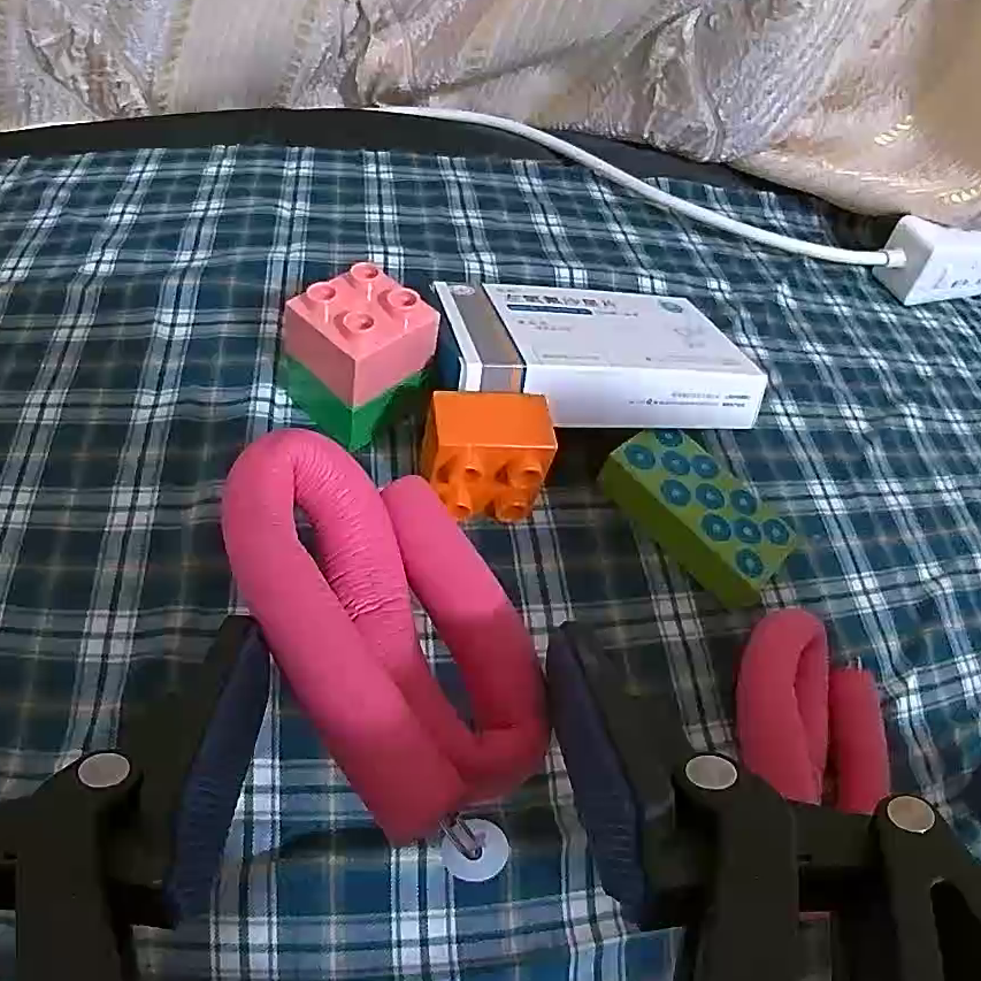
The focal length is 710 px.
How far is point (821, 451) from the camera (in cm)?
23.2
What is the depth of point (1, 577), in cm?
16.6
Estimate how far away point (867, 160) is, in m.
0.326
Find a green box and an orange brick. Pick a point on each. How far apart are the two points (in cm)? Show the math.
Green box: at (666, 482), depth ~ 19.4 cm
Orange brick: at (488, 451), depth ~ 17.6 cm
Offset across the image ~ 5.5 cm
Depth offset = 19.4 - 17.6 = 1.8 cm
Total distance = sqrt(offset across the image**2 + depth offset**2) = sqrt(5.5**2 + 1.8**2) = 5.8 cm
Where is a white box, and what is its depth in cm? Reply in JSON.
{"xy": [608, 358], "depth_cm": 19.8}
